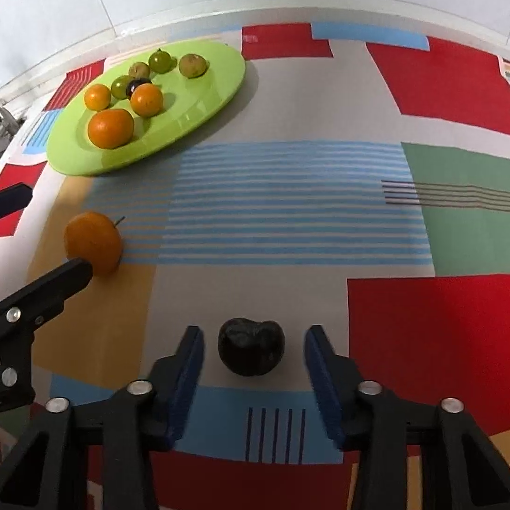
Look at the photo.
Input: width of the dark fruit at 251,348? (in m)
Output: The width of the dark fruit at 251,348 is 0.029m.
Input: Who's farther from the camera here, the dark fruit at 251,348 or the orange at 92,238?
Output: Between the dark fruit at 251,348 and the orange at 92,238, the greater distance from the camera belongs to the orange.
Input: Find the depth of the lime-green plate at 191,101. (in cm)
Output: Measured from the camera, the lime-green plate at 191,101 is 23.0cm away.
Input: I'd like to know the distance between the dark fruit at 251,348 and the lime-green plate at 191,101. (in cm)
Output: Straight-line distance, the dark fruit at 251,348 to the lime-green plate at 191,101: 21.8cm.
